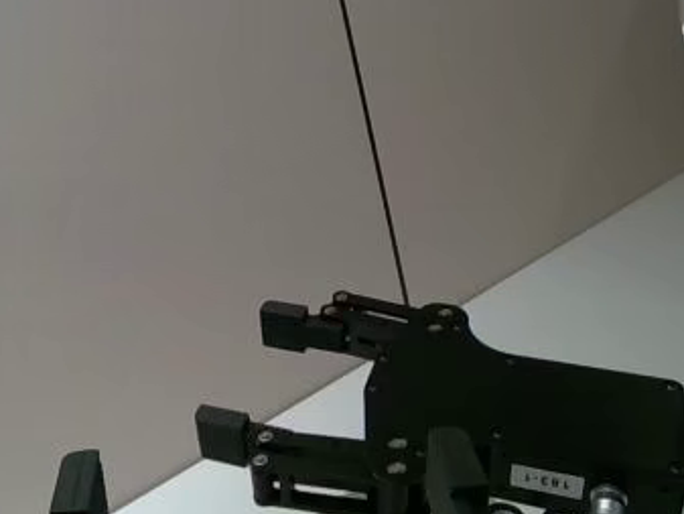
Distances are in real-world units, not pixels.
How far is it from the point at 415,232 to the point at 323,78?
5.94 inches

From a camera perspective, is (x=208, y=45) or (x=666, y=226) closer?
(x=208, y=45)

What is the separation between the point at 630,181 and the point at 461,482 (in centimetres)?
65.9

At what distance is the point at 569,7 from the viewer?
0.67 m

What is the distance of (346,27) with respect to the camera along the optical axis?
552 millimetres

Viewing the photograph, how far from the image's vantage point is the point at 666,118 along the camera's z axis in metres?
0.78

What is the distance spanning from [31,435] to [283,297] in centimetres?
19.3

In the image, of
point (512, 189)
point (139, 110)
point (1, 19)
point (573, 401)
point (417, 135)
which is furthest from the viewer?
point (512, 189)

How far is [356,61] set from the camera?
0.56 m

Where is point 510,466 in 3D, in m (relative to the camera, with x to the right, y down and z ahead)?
(0.049, 0.061, 0.249)

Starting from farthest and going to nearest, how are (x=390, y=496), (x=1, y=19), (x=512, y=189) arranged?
(x=512, y=189)
(x=1, y=19)
(x=390, y=496)

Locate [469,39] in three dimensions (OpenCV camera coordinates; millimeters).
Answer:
(96, -166, 617)

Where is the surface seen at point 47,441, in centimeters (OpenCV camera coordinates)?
(-18.5, 11.7, 49.1)

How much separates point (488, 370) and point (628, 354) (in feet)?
1.12

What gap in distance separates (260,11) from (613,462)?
36.2 centimetres

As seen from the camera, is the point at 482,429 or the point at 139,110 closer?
the point at 482,429

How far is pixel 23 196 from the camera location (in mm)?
443

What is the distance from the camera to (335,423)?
0.56m

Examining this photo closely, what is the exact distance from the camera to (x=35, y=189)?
17.59 inches

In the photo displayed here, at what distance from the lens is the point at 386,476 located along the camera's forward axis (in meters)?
0.24

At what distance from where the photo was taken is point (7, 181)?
43.6 centimetres

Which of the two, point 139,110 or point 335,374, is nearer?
point 139,110

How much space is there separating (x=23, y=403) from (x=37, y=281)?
77mm
